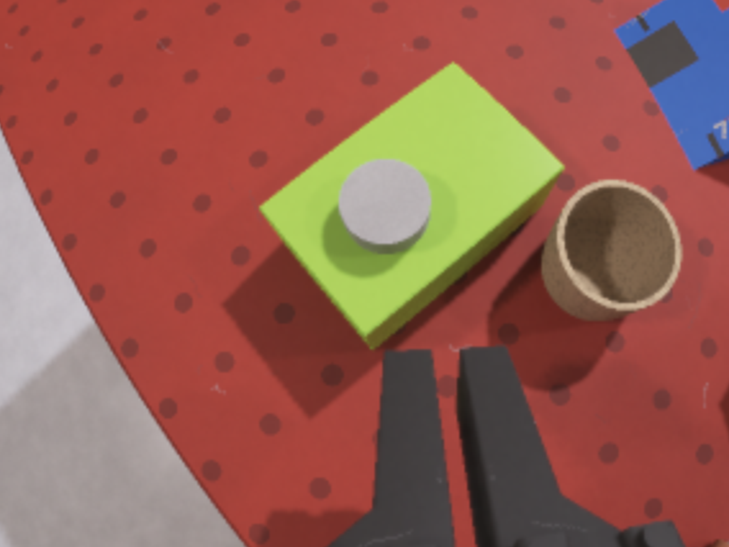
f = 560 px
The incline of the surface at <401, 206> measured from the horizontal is 0°.
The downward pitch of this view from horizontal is 75°.
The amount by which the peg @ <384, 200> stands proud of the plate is 0.008m.
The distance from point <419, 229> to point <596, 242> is 0.059m.
